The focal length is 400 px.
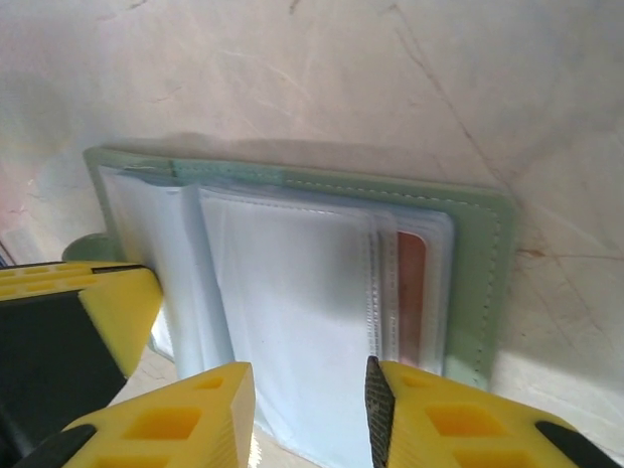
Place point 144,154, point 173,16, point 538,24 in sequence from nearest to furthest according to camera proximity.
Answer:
1. point 538,24
2. point 173,16
3. point 144,154

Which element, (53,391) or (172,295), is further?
(172,295)

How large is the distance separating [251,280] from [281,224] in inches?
0.98

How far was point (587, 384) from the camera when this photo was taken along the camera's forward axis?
0.088 metres

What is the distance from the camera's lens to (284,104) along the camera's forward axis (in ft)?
0.334

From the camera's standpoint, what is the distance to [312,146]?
10.2 centimetres

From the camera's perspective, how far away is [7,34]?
162mm

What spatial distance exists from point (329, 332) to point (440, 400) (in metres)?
0.042

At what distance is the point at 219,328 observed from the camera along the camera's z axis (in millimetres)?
141

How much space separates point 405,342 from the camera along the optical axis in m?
0.099

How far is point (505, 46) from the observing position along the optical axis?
71 mm

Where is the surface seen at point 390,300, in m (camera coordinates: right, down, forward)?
(0.019, 0.016, 0.095)

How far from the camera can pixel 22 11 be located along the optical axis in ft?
0.491

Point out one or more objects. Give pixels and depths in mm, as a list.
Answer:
- red credit card (411,292): 93 mm

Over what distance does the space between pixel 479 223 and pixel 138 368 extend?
219 millimetres

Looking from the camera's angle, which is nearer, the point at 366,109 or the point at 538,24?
the point at 538,24

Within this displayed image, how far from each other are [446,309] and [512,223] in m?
0.025

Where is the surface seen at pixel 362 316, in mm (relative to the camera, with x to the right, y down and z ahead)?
(13, 21, 100)
